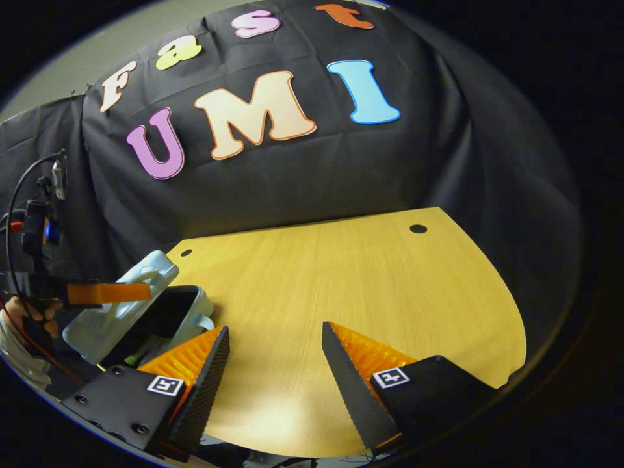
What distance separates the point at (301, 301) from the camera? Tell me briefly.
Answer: Along the camera's viewing axis, the point at (301, 301) is 43.6 centimeters out.
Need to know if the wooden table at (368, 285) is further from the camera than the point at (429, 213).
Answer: No.
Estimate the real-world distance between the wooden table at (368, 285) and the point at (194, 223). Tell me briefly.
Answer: distance from the wooden table at (368, 285) to the point at (194, 223) is roughly 74.8 centimeters
